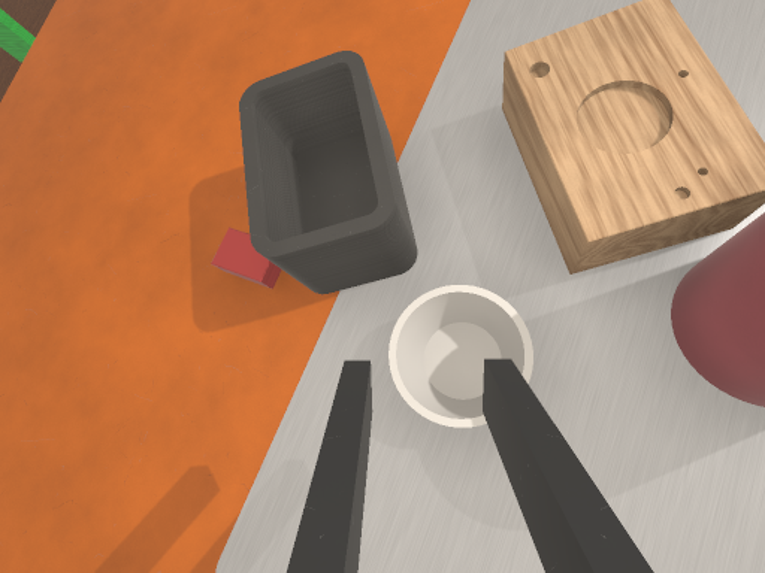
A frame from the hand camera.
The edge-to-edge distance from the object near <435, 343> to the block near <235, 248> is 4 inches.
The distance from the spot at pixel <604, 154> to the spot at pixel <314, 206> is 7 inches.
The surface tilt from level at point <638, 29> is 0 deg.
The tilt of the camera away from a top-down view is 22 deg.
